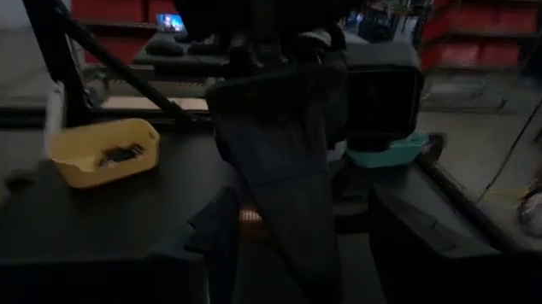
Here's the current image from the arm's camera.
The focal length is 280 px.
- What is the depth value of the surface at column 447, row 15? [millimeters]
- 2774 millimeters.
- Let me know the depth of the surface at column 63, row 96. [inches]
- About 21.4 inches.
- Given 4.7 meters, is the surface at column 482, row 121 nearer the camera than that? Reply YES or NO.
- YES
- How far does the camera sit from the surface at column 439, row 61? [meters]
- Somewhere near 2.986 meters.
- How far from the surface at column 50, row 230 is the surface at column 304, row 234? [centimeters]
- 43.2 centimeters
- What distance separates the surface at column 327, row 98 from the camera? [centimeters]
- The surface at column 327, row 98 sits about 11.1 centimeters away.
